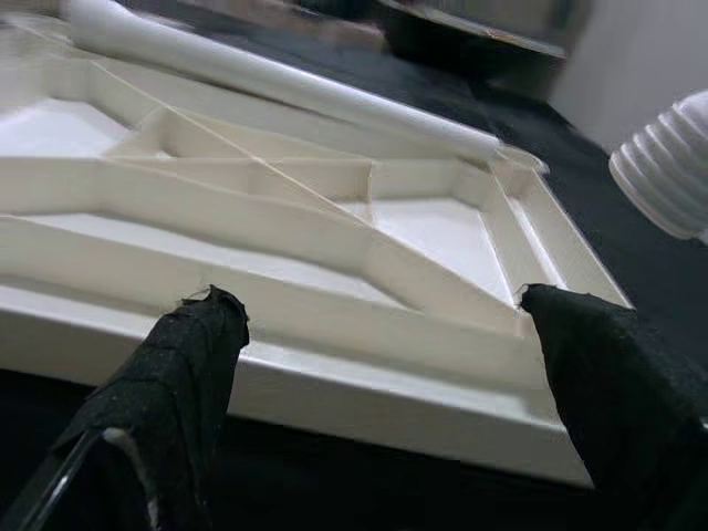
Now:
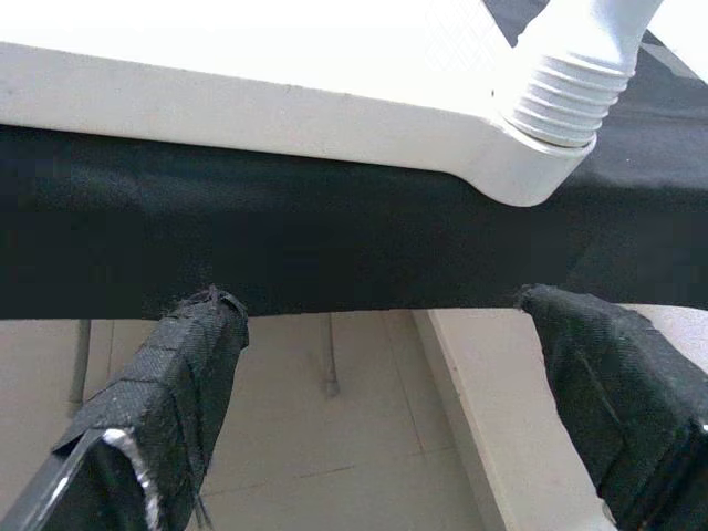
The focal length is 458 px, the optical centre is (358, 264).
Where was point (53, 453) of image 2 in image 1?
on the gripper
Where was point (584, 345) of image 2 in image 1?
on the gripper
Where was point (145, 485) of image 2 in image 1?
on the gripper
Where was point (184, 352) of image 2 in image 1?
on the gripper
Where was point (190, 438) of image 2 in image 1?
on the gripper
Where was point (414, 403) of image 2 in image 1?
out of view
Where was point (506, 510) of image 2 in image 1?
out of view
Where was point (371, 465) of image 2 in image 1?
out of view
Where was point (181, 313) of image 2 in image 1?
on the gripper
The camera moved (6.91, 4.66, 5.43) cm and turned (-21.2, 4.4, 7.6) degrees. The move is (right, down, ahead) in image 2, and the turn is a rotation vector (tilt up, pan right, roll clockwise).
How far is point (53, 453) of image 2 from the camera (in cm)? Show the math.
Same point in image 1: it moves with the camera, so can't triangulate
Depth by eye ~ 5.8 cm
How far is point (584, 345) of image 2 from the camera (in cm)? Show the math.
Same point in image 1: it moves with the camera, so can't triangulate
Depth by eye ~ 8.2 cm
